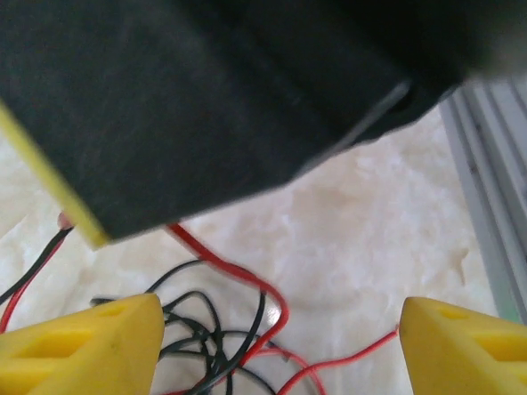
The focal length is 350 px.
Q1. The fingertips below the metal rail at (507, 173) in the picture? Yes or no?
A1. Yes.

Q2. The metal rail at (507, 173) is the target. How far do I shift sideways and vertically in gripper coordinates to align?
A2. Right: 19.1 cm, down: 4.8 cm.

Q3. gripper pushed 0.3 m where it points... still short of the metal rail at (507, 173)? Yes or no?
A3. No.

